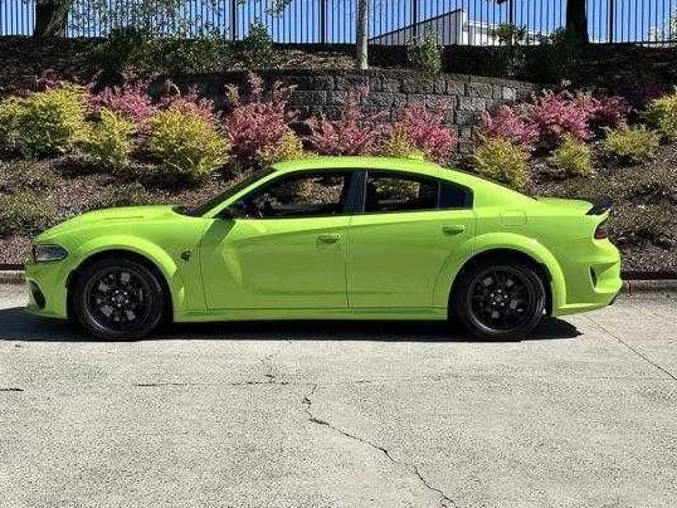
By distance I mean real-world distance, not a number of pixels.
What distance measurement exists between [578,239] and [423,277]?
1.28 metres

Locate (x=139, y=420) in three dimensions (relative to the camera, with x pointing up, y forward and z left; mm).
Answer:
(-957, 5526, 1145)

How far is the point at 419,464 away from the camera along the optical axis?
4833 millimetres

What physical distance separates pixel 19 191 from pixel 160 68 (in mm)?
4795

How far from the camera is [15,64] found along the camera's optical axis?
60.1 feet

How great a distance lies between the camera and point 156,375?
21.7 ft

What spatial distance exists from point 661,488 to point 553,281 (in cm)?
332

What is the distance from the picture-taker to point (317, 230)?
25.2 ft

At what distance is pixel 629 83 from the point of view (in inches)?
668

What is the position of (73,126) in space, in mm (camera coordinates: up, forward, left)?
(1929, 14559, 4000)

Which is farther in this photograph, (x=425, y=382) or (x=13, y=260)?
(x=13, y=260)

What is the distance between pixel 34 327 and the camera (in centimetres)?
832

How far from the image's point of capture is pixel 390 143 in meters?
13.8

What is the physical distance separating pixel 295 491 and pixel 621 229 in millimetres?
7950

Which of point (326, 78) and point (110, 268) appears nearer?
point (110, 268)

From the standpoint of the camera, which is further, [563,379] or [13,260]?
[13,260]

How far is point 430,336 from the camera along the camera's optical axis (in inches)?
319

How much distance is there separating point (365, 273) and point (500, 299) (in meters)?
1.11

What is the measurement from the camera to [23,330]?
8.21 m

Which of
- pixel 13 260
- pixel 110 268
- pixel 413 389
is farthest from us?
pixel 13 260

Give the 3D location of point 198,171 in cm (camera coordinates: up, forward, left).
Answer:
(114, 1336, 194)

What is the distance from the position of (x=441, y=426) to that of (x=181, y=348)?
8.85 ft

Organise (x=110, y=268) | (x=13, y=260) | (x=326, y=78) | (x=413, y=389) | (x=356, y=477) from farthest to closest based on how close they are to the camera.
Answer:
(x=326, y=78) > (x=13, y=260) > (x=110, y=268) > (x=413, y=389) > (x=356, y=477)
